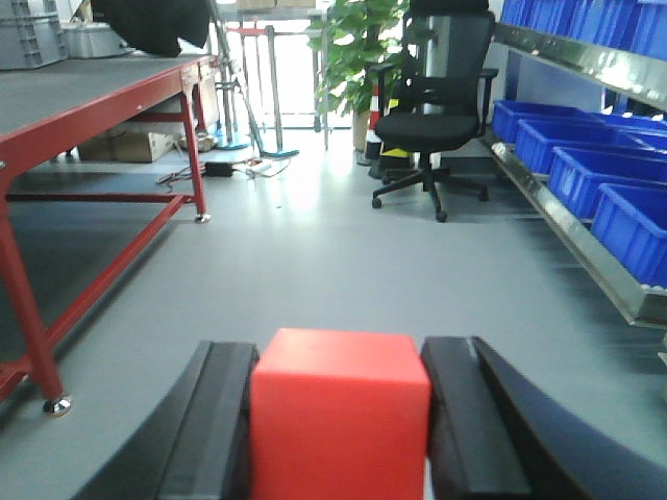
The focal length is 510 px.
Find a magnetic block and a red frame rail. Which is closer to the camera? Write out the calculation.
Magnetic block: pixel (339, 398), depth: about 8.9 cm
Red frame rail: pixel (58, 132), depth: about 146.3 cm
Depths: 8.9 < 146.3
Closer to the camera: magnetic block
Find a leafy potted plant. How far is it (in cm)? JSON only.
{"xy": [362, 36], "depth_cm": 326.1}
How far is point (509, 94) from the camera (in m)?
2.864
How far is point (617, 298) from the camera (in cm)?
140.8
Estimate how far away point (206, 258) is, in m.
2.294
